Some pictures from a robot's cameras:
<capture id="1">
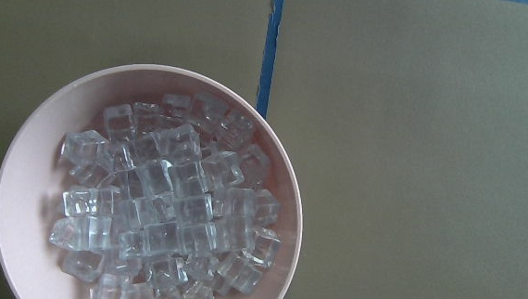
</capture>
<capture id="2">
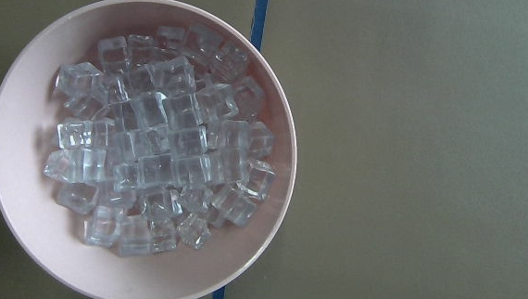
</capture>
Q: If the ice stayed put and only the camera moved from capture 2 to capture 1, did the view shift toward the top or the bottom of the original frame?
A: the top
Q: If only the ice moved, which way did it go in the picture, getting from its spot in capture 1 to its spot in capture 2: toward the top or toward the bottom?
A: toward the top
